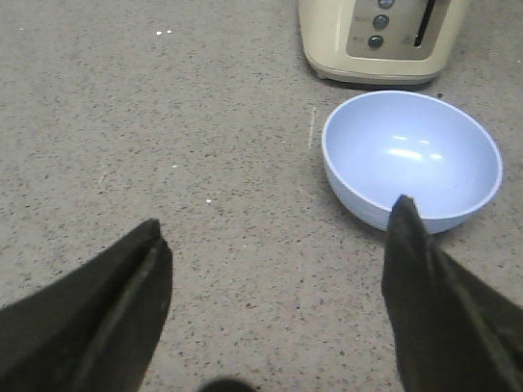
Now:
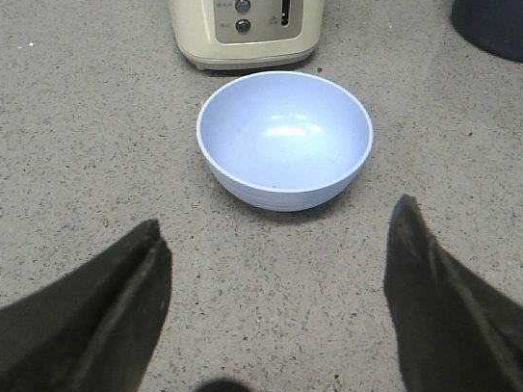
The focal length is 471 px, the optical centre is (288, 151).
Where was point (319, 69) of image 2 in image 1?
[439, 95]
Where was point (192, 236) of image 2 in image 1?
[298, 240]
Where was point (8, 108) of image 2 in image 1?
[143, 88]
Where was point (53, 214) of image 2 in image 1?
[174, 194]
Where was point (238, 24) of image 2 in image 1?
[371, 39]
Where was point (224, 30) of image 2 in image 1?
[356, 43]
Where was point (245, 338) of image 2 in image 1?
[341, 353]
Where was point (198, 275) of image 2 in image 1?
[302, 280]
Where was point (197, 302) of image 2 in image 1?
[298, 307]
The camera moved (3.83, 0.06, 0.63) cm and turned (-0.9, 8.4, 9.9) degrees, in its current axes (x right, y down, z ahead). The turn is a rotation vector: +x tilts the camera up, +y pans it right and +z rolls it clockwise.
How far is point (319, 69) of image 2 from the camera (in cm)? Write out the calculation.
In image 1: (439, 95)
Lens distortion: small
With the camera's turn undone = (439, 95) rotated by (0.9, -8.4, -9.9) degrees = (354, 71)
Disparity in x = 354 - 319 = 35 px
Pixels from centre = 354 - 288 = 66 px
Depth = (focal length · move right - pixels from centre · move ahead) / disparity = (471 · 3.83 - 66 · 0.63) / 35 = (1803.93 - 41.58) / 35 = 1762.35 / 35 = 50.4 cm
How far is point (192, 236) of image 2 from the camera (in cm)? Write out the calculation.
In image 1: (298, 240)
Lens distortion: small
With the camera's turn undone = (298, 240) rotated by (0.9, -8.4, -9.9) degrees = (244, 236)
Disparity in x = 244 - 192 = 52 px
Pixels from centre = 244 - 288 = -44 px
Depth = (focal length · move right - pixels from centre · move ahead) / disparity = (471 · 3.83 - (-44) · 0.63) / 52 = (1803.93 - (-27.72)) / 52 = 1831.65 / 52 = 35.2 cm
